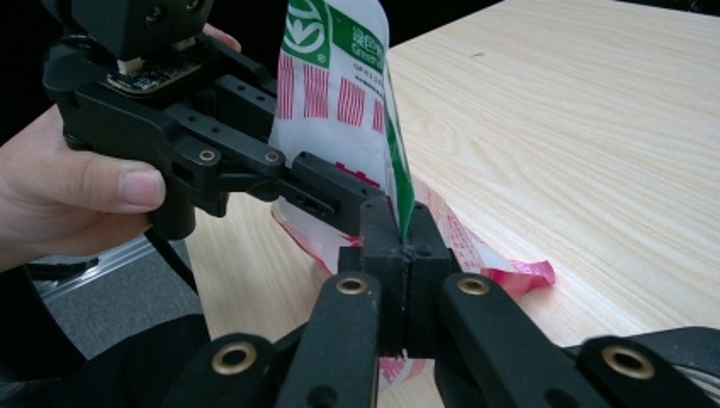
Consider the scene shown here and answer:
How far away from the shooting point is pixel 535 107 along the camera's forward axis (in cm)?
34.8

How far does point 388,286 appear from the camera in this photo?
3.14 inches

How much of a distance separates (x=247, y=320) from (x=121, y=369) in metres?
0.16

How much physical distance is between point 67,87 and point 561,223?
0.27 m

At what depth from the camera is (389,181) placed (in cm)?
9.9

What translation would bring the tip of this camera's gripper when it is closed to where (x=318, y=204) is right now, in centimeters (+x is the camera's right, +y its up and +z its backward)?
(-2.4, 0.6, -2.6)

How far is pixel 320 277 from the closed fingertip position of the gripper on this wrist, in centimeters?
15.3

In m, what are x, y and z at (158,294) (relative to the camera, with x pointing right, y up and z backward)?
(-0.603, -0.274, -1.102)

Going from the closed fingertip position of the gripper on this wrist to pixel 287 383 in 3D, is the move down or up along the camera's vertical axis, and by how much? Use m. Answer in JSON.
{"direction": "down", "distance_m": 0.017}

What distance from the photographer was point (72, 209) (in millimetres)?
167

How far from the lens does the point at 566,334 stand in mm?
197

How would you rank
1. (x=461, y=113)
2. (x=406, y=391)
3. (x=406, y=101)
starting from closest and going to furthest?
(x=406, y=391) → (x=461, y=113) → (x=406, y=101)

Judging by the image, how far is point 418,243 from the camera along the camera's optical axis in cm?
8.3

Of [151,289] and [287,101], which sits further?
[151,289]

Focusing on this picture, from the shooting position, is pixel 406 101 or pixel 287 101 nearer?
pixel 287 101

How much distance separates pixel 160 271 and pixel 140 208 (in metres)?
1.18

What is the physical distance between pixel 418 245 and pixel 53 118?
17.7cm

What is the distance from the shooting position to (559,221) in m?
0.25

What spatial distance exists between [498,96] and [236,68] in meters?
0.29

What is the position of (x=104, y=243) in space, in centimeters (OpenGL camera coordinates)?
(-14.0, -2.2, -20.1)

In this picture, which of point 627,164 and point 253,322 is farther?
point 627,164

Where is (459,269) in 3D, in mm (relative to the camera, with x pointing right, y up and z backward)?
(23, -15, -86)

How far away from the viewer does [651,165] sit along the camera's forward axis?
0.887ft

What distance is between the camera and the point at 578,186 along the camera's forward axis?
0.27 m

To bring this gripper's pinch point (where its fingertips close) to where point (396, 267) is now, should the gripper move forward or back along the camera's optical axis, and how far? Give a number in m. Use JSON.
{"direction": "back", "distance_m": 0.033}

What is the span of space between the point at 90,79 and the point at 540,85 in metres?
0.38

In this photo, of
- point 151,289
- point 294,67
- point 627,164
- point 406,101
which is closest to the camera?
point 294,67
